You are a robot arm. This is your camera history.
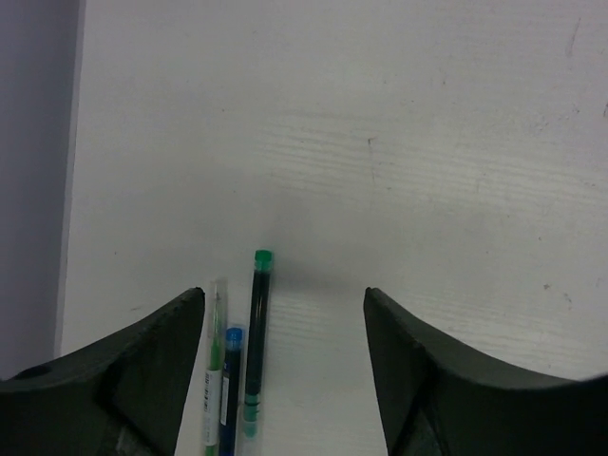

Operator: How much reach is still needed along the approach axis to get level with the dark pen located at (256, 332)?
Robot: 2.0 cm
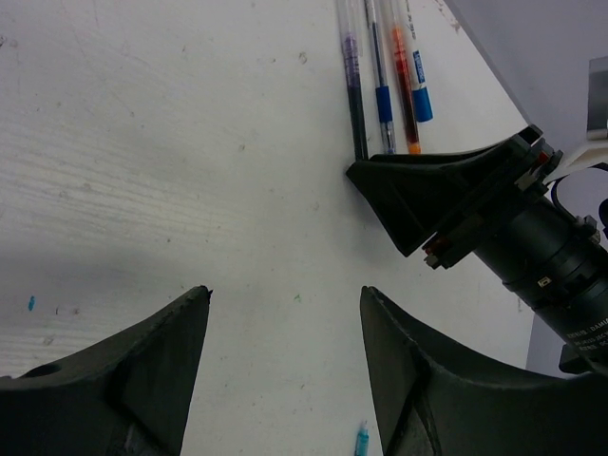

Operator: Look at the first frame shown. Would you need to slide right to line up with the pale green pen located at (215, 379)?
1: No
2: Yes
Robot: 1
